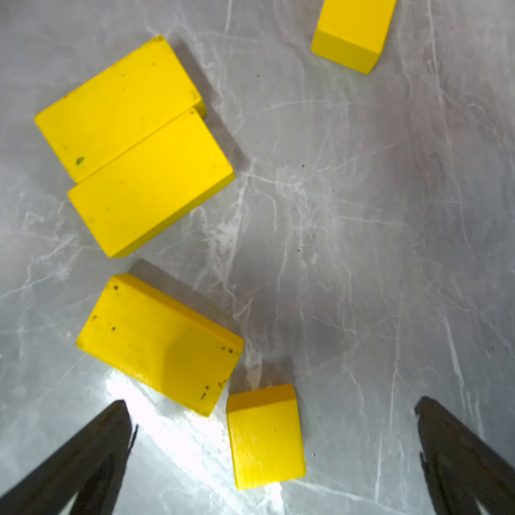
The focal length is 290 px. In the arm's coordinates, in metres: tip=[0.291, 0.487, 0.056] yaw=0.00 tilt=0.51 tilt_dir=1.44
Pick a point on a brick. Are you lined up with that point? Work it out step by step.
Brick: pixel (159, 343)
Where the gripper would land: (270, 372)
Offset right in the image ≈ -0.045 m
Offset up in the image ≈ 0.017 m
Image right, in the arm's axes = (cos(yaw), sin(yaw)) = (cos(0.00), sin(0.00)) = (1.000, 0.000)
Image up, in the arm's axes = (-sin(yaw), cos(yaw)) = (0.000, 1.000)
Move = offset right · image right + offset up · image up = -0.045 · (1.000, 0.000) + 0.017 · (0.000, 1.000) = (-0.045, 0.017) m
New position = tip + move = (0.291, 0.487) + (-0.045, 0.017) = (0.246, 0.504) m
Distance to move = √((-0.045)² + 0.017²) = 0.048 m
Lined up (within 0.02 m)? 0.048 ≥ 0.02, so no
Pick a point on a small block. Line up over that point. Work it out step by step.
Small block: pixel (267, 439)
Where the gripper would land: (270, 372)
Offset right in the image ≈ -0.001 m
Offset up in the image ≈ -0.021 m
Image right, in the arm's axes = (cos(yaw), sin(yaw)) = (cos(0.00), sin(0.00)) = (1.000, 0.000)
Image up, in the arm's axes = (-sin(yaw), cos(yaw)) = (0.000, 1.000)
Move = offset right · image right + offset up · image up = -0.001 · (1.000, 0.000) + (-0.021) · (0.000, 1.000) = (-0.001, -0.021) m
New position = tip + move = (0.291, 0.487) + (-0.001, -0.021) = (0.290, 0.466) m
Distance to move = √((-0.001)² + (-0.021)²) = 0.021 m
Lined up before the move (within 0.02 m)? 0.021 ≥ 0.02, so no
